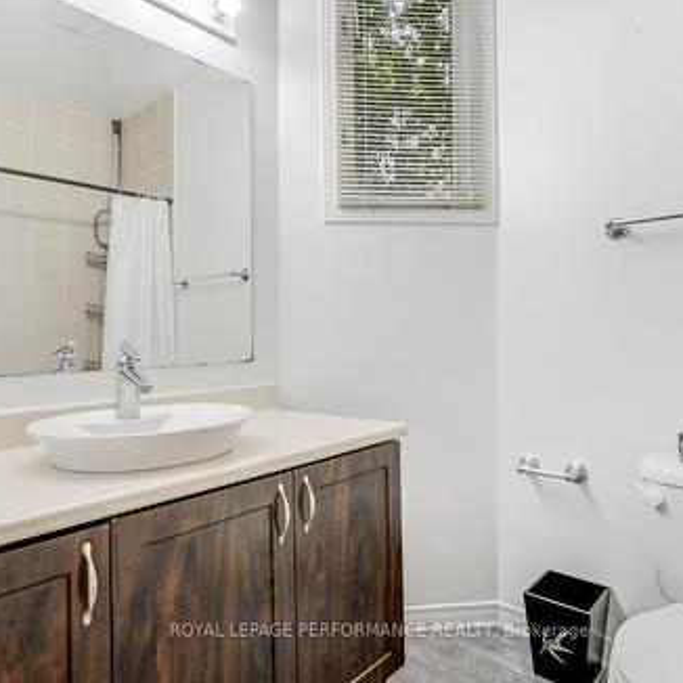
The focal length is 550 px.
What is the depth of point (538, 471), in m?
1.82
